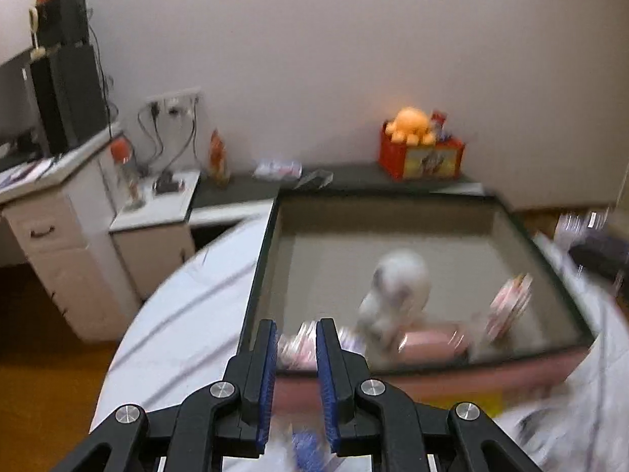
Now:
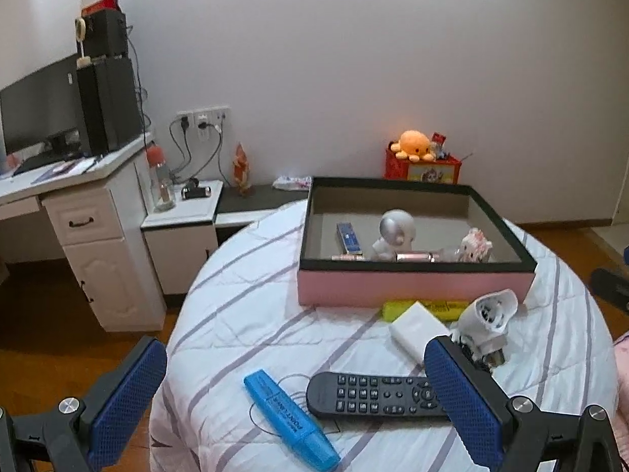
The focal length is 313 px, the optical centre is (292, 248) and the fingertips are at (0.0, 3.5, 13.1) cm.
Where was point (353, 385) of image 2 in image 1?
out of view
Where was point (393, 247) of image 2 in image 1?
[395, 315]
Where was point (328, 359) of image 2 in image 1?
out of view
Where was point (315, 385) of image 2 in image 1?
out of view
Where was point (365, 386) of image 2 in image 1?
out of view
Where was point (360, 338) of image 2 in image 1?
out of view
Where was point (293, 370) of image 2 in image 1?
out of view
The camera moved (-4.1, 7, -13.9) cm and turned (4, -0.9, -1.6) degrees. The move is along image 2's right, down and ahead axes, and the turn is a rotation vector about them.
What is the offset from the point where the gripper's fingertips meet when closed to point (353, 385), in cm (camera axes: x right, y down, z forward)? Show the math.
In image 1: out of view, so can't triangulate
Depth: about 23.2 cm
Right of the camera: about 4.9 cm
Down from the camera: about 11.0 cm
Offset = (right, down, depth) - fingertips = (4.9, 11.0, 23.2) - (0.0, 3.5, 13.1) = (4.9, 7.5, 10.1) cm
Between the fingers? no
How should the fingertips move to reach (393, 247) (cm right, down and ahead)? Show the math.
In image 1: (395, 315)
Lens distortion: small
Corrected for the turn = (395, 315) rotated by (-4, 0.9, 1.6) degrees = (400, 342)
Shift in y = 342 - 247 = 95 px
Pixels from centre = 342 - 248 = 94 px
Depth = (focal length * move down - pixels from centre * move ahead) / shift = (313 * 7 - 94 * (-13.9)) / 95 = (2191 - (-1306.6)) / 95 = 3497.6 / 95 = 36.8 cm
Right of the camera: about 12.3 cm
Down from the camera: about -0.1 cm
Offset = (right, down, depth) - fingertips = (12.3, -0.1, 36.8) - (0.0, 3.5, 13.1) = (12.3, -3.6, 23.7) cm
Between the fingers? no
